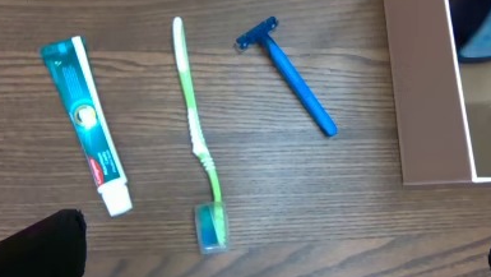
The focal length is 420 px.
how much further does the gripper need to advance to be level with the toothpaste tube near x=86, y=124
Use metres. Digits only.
0.190

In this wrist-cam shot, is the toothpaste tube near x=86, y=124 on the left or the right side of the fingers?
left

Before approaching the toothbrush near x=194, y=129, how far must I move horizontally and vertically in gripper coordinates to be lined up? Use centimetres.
7.6 left; 10.4 down

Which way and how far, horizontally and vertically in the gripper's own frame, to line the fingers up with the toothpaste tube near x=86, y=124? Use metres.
0.151 left; 0.089 down

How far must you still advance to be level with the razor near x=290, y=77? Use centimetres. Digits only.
24.1

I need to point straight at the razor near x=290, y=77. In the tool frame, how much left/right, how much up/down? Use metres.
0.001 left; 0.074 down

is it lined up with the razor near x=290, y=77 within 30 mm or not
no

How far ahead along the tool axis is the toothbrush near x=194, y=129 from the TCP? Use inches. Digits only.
8.2

